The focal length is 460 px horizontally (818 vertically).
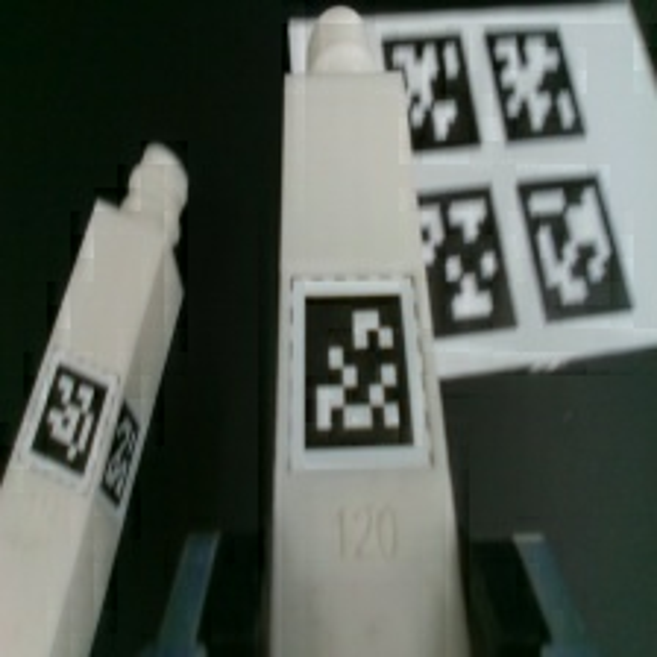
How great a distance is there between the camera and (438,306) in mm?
221

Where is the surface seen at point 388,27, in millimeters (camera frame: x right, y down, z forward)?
(32, -95, 266)

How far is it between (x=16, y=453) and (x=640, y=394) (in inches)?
10.23

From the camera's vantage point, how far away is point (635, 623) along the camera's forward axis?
192 millimetres

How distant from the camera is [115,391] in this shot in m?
0.166

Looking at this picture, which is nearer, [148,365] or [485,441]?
[148,365]

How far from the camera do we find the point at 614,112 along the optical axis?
0.861ft

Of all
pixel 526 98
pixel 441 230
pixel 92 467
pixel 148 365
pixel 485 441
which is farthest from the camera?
pixel 526 98

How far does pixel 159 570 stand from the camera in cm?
18.1

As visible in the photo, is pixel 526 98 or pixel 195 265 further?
pixel 526 98

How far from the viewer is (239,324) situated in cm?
21.1

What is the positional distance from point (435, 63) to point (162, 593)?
0.671ft

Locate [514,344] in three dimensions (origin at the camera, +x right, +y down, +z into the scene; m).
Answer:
(0.086, 0.006, 0.219)

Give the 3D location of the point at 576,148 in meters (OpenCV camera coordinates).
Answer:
(0.132, -0.054, 0.253)

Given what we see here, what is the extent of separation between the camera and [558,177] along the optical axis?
24.7cm

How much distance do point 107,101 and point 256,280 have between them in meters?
0.098

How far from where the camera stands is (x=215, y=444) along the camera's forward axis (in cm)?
19.6

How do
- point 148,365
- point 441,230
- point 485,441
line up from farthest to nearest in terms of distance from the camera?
point 441,230 → point 485,441 → point 148,365

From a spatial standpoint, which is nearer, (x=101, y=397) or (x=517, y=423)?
(x=101, y=397)

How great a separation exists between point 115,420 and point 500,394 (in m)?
0.161

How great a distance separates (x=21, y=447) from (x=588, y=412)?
0.230 meters

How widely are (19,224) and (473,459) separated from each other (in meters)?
0.216

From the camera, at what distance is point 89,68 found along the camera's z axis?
24.3 centimetres
